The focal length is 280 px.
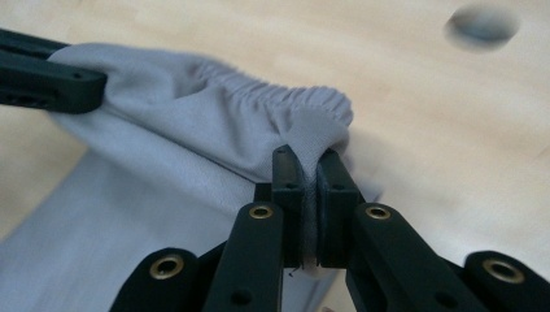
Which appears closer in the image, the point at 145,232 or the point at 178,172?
the point at 178,172

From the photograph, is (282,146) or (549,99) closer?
(282,146)

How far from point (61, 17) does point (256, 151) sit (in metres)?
0.36

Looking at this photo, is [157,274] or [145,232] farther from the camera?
[145,232]

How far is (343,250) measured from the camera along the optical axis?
7.8 centimetres

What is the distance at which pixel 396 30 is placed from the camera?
244 millimetres

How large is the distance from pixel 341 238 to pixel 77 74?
0.11 metres

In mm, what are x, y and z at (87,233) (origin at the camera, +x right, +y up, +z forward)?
(-125, -52, 186)

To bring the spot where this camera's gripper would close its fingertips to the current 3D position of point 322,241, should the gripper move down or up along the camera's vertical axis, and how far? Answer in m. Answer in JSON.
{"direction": "down", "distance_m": 0.018}

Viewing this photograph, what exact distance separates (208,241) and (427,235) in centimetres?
12.9

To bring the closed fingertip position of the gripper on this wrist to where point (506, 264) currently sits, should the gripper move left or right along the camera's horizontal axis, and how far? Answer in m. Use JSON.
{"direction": "right", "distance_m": 0.038}

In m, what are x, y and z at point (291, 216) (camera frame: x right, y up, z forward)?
(0.005, -0.017, 0.077)

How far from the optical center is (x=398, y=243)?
60 mm

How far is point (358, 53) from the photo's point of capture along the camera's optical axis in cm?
23.6

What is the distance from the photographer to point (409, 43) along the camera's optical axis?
23.5 cm

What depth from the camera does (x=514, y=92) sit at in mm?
199

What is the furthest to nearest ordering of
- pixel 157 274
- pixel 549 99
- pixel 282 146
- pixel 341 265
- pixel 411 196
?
1. pixel 549 99
2. pixel 411 196
3. pixel 282 146
4. pixel 341 265
5. pixel 157 274

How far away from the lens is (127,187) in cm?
19.9

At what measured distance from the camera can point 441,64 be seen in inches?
8.67

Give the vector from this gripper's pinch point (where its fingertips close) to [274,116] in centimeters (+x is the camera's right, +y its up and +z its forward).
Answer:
(-0.9, 2.3, 0.4)

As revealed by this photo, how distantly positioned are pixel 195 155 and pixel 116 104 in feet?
0.14

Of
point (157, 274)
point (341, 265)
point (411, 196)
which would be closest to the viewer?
point (157, 274)

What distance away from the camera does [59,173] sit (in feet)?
0.70

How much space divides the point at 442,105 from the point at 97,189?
25.5cm

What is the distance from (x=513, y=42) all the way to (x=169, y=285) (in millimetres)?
292

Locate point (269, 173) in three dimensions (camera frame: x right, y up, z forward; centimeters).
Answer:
(-0.2, -0.6, 10.2)

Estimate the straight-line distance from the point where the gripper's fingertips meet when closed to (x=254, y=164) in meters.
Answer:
0.02
